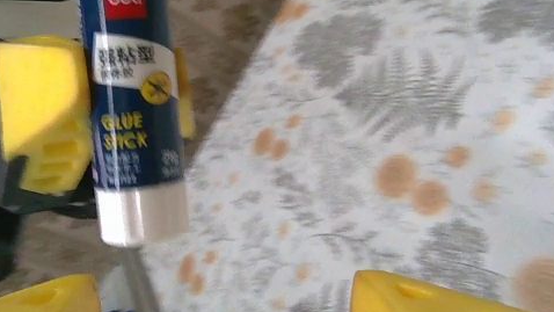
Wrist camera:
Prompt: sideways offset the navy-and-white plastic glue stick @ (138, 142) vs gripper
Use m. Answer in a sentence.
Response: In the left-right direction, the navy-and-white plastic glue stick @ (138, 142) is displaced from the claw by 0.022 m left.

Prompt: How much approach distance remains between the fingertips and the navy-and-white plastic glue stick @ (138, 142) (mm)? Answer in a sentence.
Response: The forward offset of the navy-and-white plastic glue stick @ (138, 142) from the gripper's fingertips along the approach axis is 33 mm.

